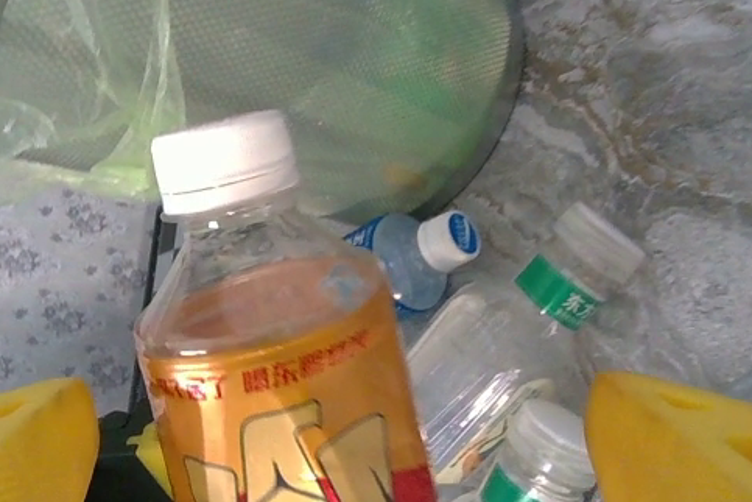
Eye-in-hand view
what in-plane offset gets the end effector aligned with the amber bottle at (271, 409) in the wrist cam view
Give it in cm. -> 1.3 cm to the left / 1.5 cm down.
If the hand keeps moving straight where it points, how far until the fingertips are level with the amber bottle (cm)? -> ~1.4 cm.
